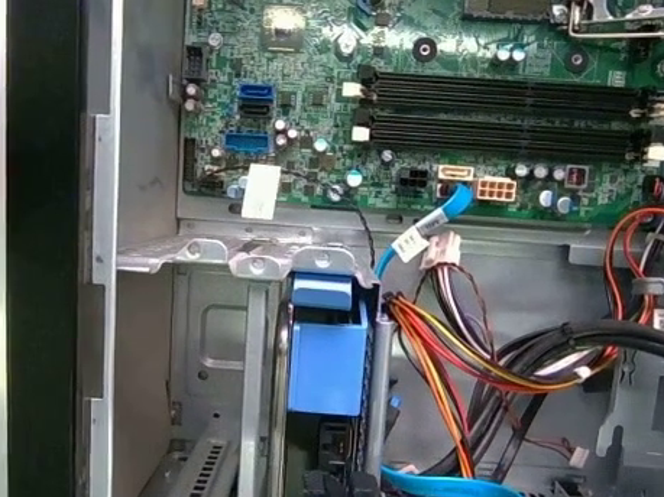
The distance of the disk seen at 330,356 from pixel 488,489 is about 9.1 centimeters.
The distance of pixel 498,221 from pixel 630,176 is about 6.7 centimeters.
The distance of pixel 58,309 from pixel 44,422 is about 3.1 centimeters.
